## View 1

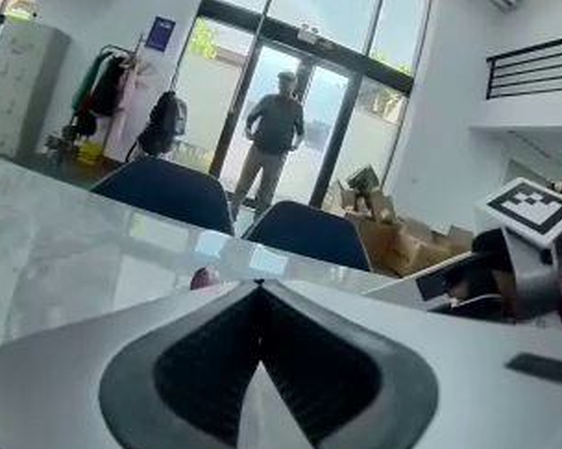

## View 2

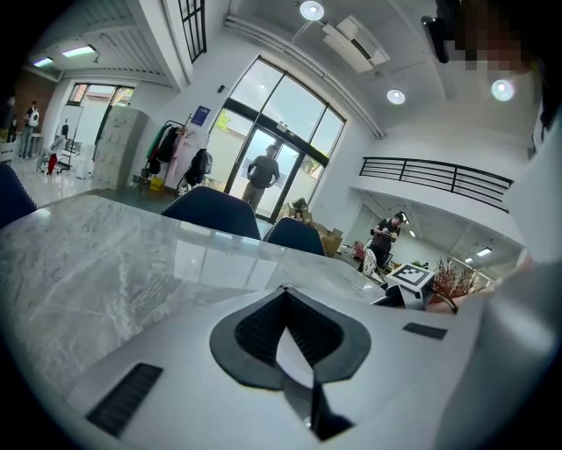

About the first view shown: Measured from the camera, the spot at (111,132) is 2.73 m away.
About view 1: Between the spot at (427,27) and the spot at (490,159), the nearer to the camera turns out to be the spot at (427,27).
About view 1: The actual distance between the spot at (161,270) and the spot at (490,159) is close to 5.47 m.
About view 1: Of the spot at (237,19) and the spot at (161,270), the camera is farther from the spot at (237,19).
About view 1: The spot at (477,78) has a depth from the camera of 3.74 m.
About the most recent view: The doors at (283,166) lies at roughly 3.68 m from the camera.
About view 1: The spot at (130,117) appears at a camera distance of 2.93 m.
